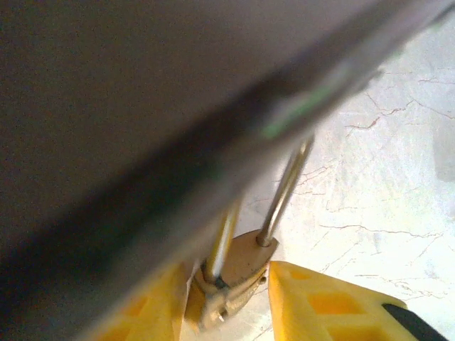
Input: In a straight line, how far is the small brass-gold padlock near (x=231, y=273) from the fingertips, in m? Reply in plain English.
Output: From the fingertips, the distance to the small brass-gold padlock near (x=231, y=273) comes to 0.018m.
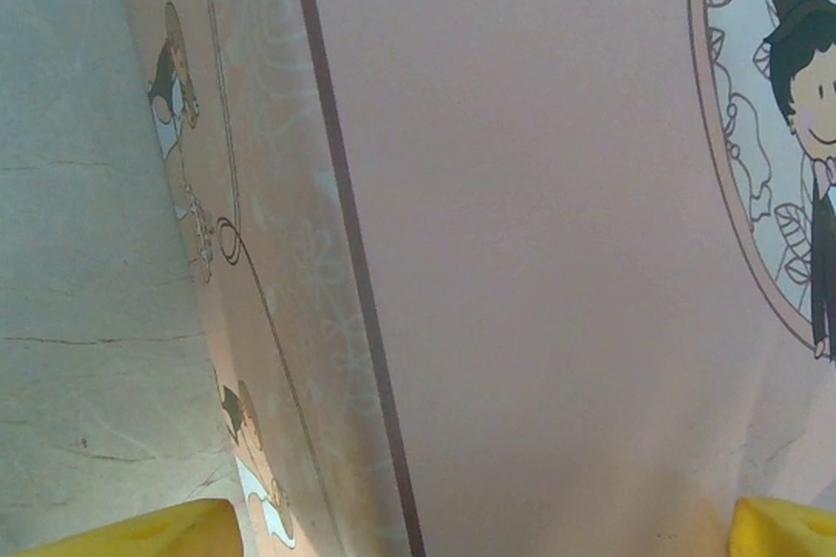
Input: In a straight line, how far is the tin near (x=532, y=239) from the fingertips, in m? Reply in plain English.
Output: From the fingertips, the distance to the tin near (x=532, y=239) comes to 0.048m.
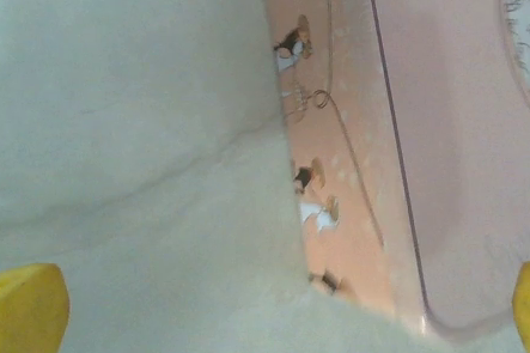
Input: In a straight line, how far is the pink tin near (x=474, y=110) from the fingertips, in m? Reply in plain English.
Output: From the fingertips, the distance to the pink tin near (x=474, y=110) comes to 0.104m.
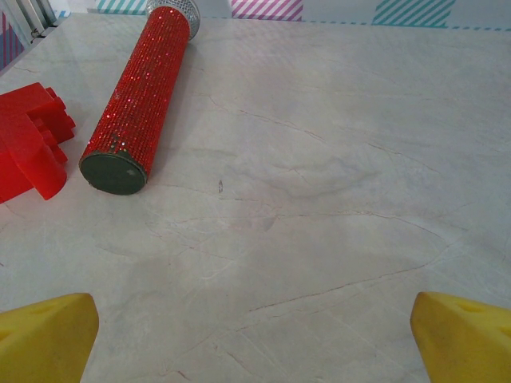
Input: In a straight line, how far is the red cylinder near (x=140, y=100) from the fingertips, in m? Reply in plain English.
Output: From the fingertips, the distance to the red cylinder near (x=140, y=100) comes to 0.163m.
